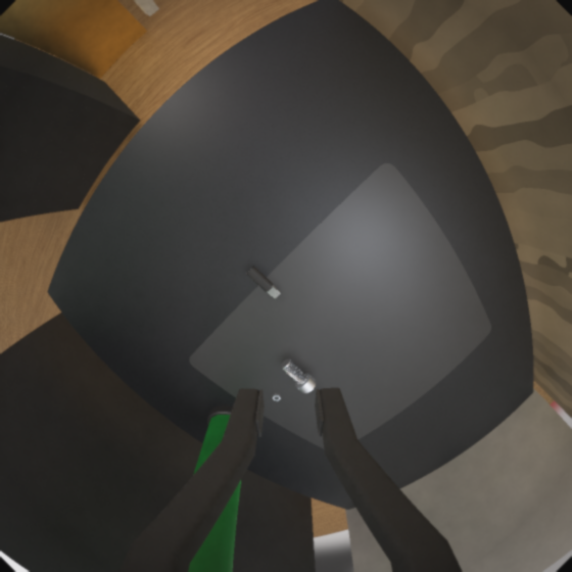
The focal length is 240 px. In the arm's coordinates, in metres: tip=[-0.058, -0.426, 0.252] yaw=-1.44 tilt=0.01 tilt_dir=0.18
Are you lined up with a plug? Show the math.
Plug: pixel (263, 282)
Going straight down, the gripper lands at: (288, 266)
Gap right in the picture ~ -0.034 m
Gap up in the picture ~ -0.019 m
Picture right, in the arm's axes = (cos(yaw), sin(yaw)) = (cos(-1.44), sin(-1.44)) = (0.130, -0.991)
Picture up, in the arm's axes = (-sin(yaw), cos(yaw)) = (0.991, 0.130)
Move = gap right * picture right + gap up * picture up = -0.034 * (0.130, -0.991) + (-0.019) * (0.991, 0.130) = (-0.023, 0.031) m
Goal = tip + move = (-0.058, -0.426) + (-0.023, 0.031) = (-0.081, -0.395) m
Length of the move = sqrt((-0.023)**2 + 0.031**2) = 0.039 m
Lined up (within 0.02 m)? 0.039 >= 0.02, so no
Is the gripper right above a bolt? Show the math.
Bolt: pixel (298, 376)
Going straight down, the gripper lands at: (288, 266)
Gap right in the picture ~ 0.016 m
Gap up in the picture ~ -0.173 m
Picture right, in the arm's axes = (cos(yaw), sin(yaw)) = (cos(-1.44), sin(-1.44)) = (0.130, -0.991)
Picture up, in the arm's axes = (-sin(yaw), cos(yaw)) = (0.991, 0.130)
Move = gap right * picture right + gap up * picture up = 0.016 * (0.130, -0.991) + (-0.173) * (0.991, 0.130) = (-0.169, -0.038) m
Goal = tip + move = (-0.058, -0.426) + (-0.169, -0.038) = (-0.227, -0.464) m
Length of the move = sqrt((-0.169)**2 + (-0.038)**2) = 0.173 m
Lined up (within 0.02 m)? 0.173 >= 0.02, so no
